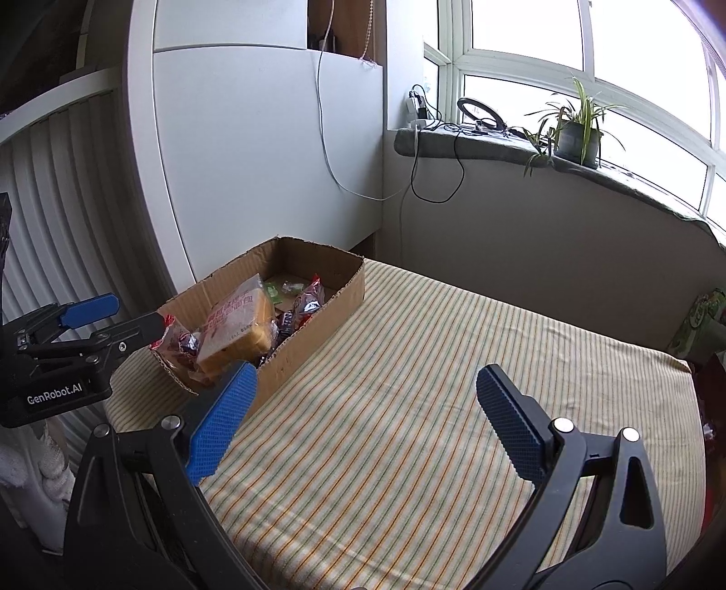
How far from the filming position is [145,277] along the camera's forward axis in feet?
1.333

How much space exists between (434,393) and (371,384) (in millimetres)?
66

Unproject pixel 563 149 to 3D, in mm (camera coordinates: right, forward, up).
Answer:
(500, 508, 344)

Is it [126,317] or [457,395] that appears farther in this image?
[126,317]

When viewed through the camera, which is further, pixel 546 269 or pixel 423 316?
pixel 546 269

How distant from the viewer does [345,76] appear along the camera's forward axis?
516 mm

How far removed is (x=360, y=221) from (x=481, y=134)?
1.820 feet

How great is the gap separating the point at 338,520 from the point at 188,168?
1.481 feet

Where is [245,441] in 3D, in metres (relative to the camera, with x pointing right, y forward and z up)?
(-0.111, 0.215, -0.145)

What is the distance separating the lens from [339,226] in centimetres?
70.7

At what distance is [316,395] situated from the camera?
264mm

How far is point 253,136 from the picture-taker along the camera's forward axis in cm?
39.6

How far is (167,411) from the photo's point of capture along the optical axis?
22.8 centimetres

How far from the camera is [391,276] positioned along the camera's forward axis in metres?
0.440

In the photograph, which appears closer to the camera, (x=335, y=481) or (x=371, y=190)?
(x=335, y=481)

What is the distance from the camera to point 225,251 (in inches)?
16.97

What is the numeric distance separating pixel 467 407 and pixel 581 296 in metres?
0.650
